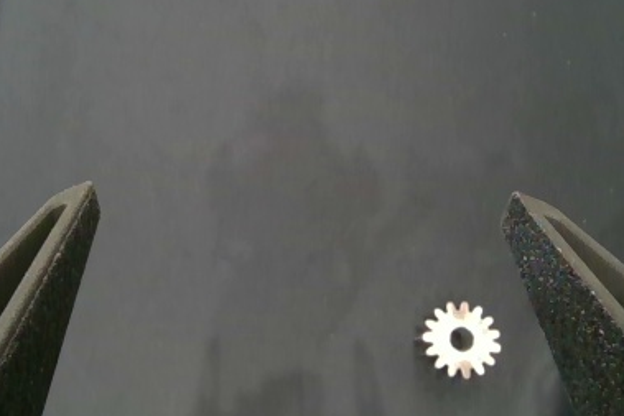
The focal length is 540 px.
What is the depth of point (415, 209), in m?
0.42
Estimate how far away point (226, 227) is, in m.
0.42
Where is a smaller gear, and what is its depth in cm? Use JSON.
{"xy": [460, 336], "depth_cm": 38.9}
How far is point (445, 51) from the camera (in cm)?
45.1
